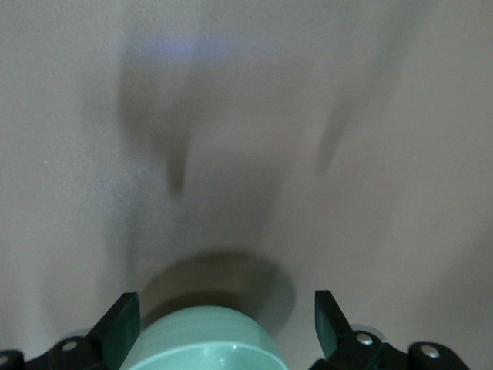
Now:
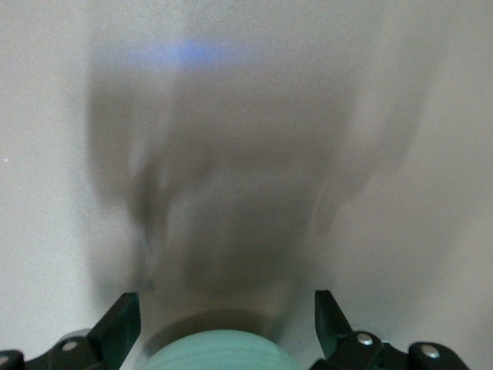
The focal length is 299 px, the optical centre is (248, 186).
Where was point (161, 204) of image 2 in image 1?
[163, 201]
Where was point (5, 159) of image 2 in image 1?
[46, 162]
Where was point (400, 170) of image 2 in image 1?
[350, 181]
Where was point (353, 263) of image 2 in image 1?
[314, 253]
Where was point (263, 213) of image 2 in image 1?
[243, 211]
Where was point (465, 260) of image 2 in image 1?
[402, 254]
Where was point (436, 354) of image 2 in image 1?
on the gripper
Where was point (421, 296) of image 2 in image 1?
[369, 282]
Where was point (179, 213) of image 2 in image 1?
[178, 208]
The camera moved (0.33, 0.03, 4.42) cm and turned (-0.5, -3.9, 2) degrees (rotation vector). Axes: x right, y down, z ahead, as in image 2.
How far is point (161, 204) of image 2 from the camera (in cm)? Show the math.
Same point in image 1: (163, 201)
Lens distortion: small
With the camera's turn undone = (163, 201) rotated by (0.5, 3.9, -2) degrees = (185, 201)
Shift in x = 185 − 161 = 24 px
Pixels from centre = 185 − 248 = -63 px
Depth = (focal length × move right − pixels from centre × move ahead) / shift = (299 × 0.33 − (-63) × 4.42) / 24 = (98.67 − (-278.46)) / 24 = 377.13 / 24 = 15.7 cm
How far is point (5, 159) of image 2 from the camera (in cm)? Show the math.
Same point in image 1: (46, 162)
Lens distortion: small
With the camera's turn undone = (46, 162) rotated by (0.5, 3.9, -2) degrees = (74, 167)
Shift in x = 74 − 5 = 69 px
Pixels from centre = 74 − 248 = -174 px
Depth = (focal length × move right − pixels from centre × move ahead) / shift = (299 × 0.33 − (-174) × 4.42) / 69 = (98.67 − (-769.08)) / 69 = 867.75 / 69 = 12.6 cm
